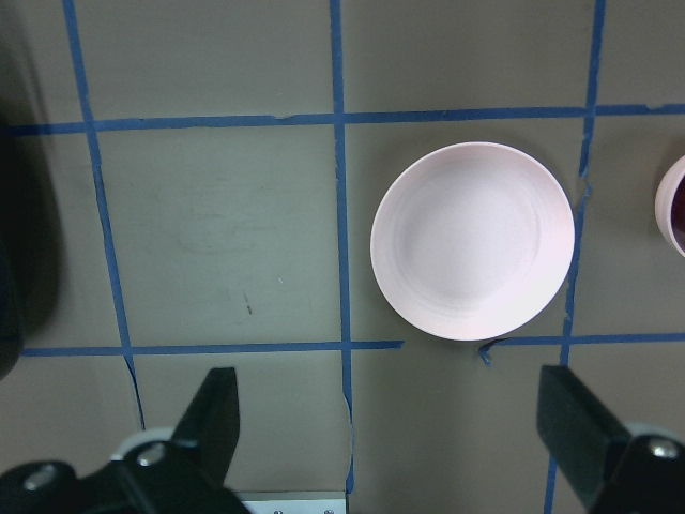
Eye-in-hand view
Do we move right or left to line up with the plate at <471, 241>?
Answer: right
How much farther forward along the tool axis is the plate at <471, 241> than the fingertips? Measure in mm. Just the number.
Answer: 351
